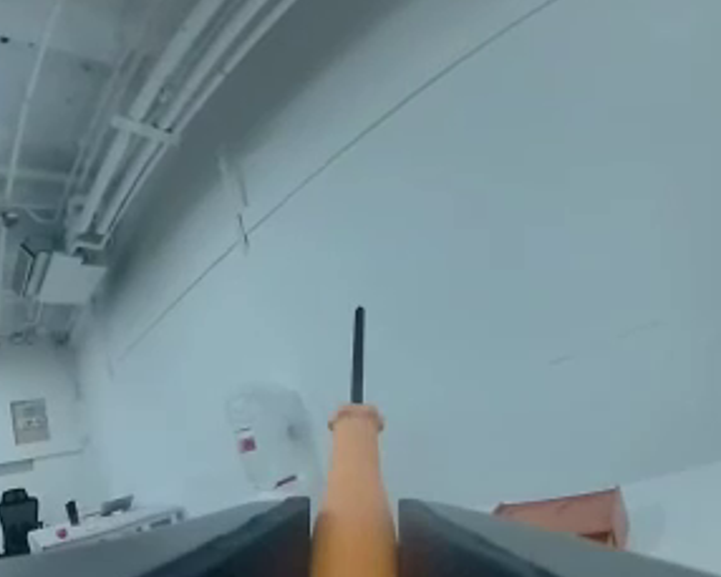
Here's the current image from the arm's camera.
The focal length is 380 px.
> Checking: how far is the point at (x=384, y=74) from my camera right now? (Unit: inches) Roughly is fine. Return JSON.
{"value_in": 60}
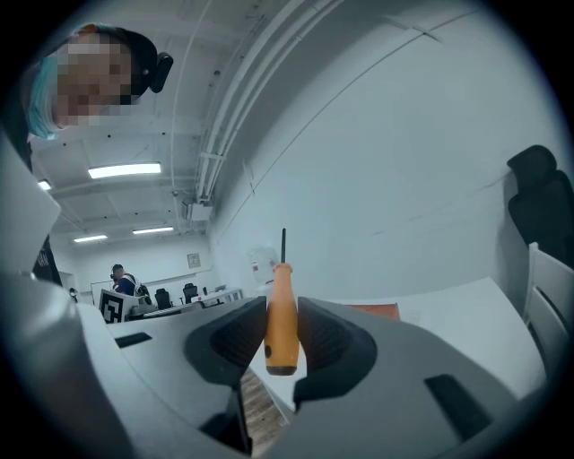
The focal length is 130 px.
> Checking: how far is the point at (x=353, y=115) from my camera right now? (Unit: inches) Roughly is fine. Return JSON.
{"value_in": 30}
